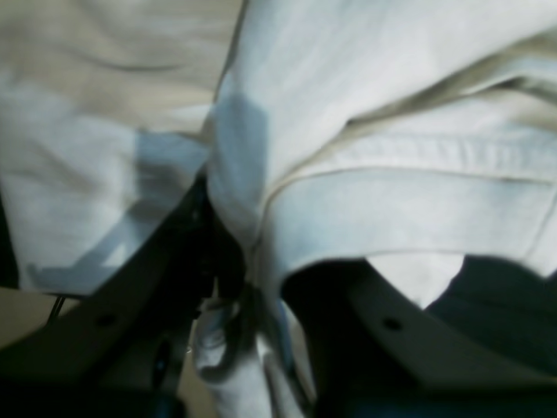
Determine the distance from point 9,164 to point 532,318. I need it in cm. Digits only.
34.1
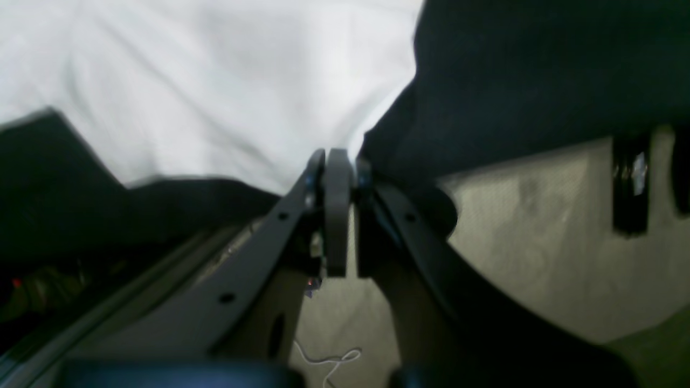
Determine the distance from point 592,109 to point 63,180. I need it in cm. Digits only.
30.5
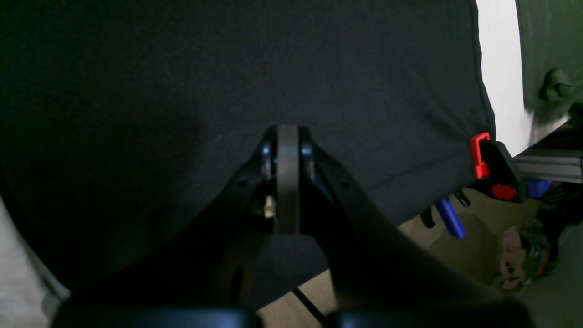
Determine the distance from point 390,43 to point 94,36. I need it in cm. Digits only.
23.3
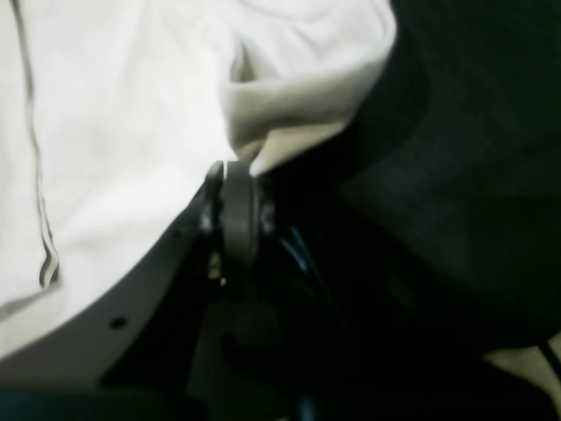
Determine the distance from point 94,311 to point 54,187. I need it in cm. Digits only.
13.8
